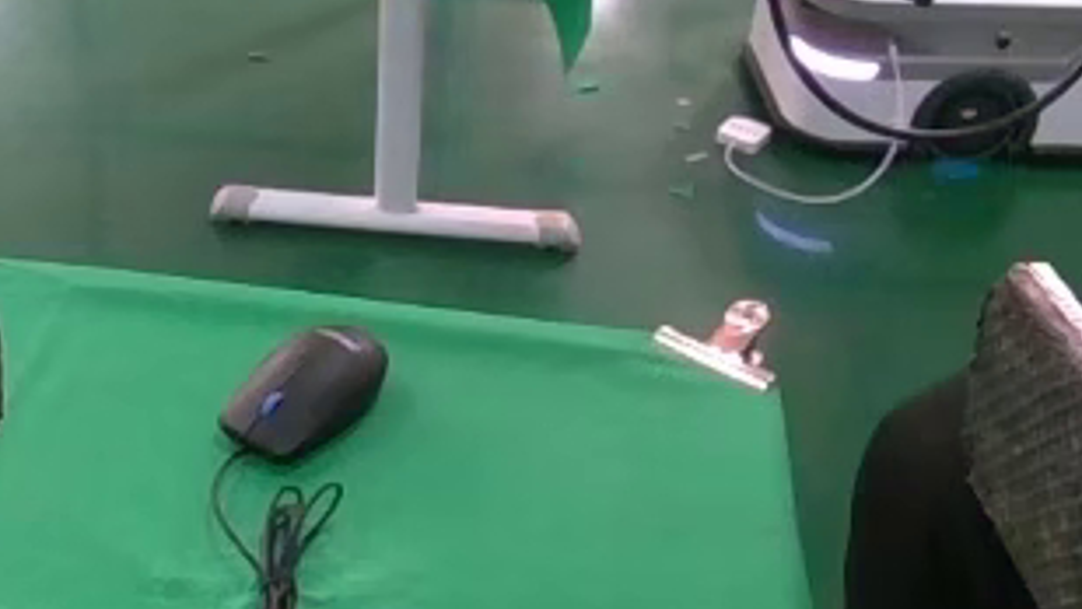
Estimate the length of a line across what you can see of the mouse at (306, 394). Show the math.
Physical size: about 9.0 cm
Edges: (248, 453), (367, 334)
Size in pixels = sqrt((367 - 248)^2 + (453 - 334)^2) = 168 px
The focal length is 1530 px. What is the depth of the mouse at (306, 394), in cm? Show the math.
Distance = focal length * physical size / size in pixels = 1530 * 9.0 / 168 = 82.0 cm
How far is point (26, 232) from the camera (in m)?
1.948
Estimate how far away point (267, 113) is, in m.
2.231
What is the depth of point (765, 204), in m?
2.067
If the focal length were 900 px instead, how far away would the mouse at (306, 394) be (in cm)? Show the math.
Distance = focal length * physical size / size in pixels = 900 * 9.0 / 168 = 48.2 cm
